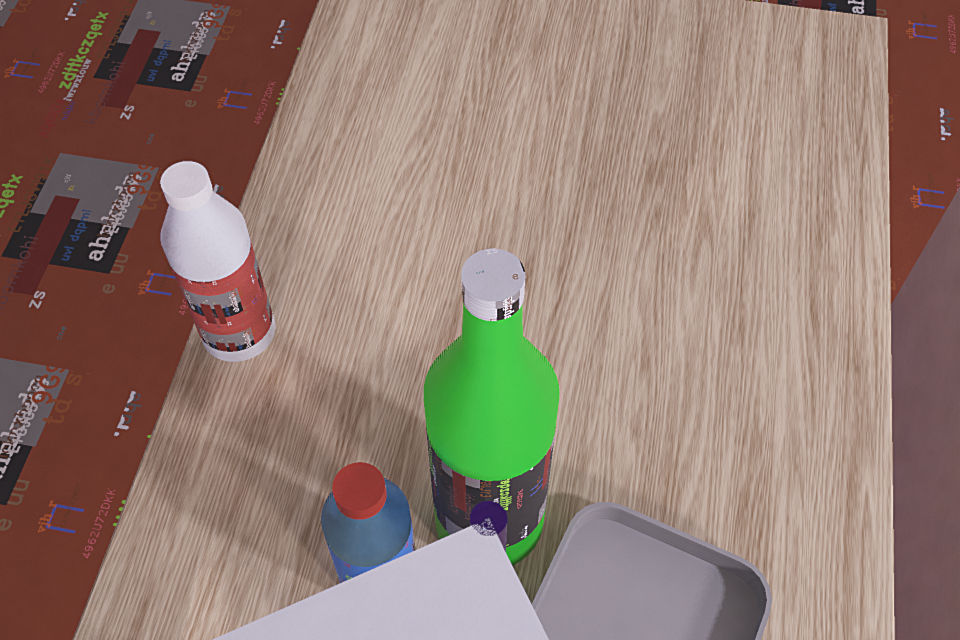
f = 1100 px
### Estimate the distance that separates point (564, 62) and the bottle seen at (491, 409). Round it.
52 cm

### Please report the distance between the lens and point (712, 549). Round it.
73 cm

### Tell me the distance from the viewpoint to the bottle seen at (491, 409). Round it.
57 cm

### I'd like the distance from the camera to point (317, 450). Round it.
80 cm

### How far away does point (574, 582) sit from the point where this was shot? Round it.
74 cm

